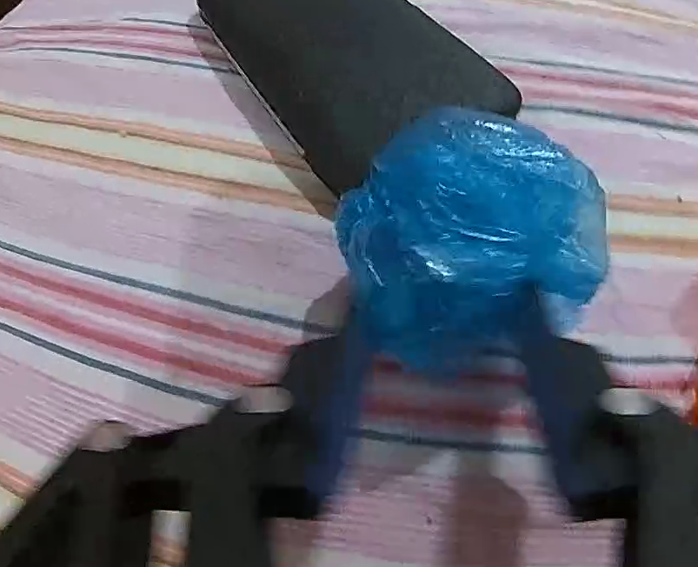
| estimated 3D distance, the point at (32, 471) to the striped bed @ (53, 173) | 11 centimeters |
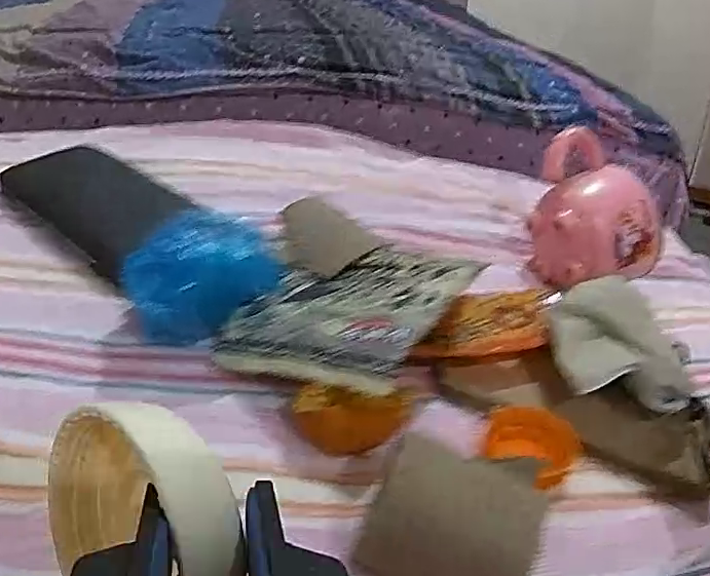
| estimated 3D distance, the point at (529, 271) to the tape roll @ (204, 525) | 33 centimeters |
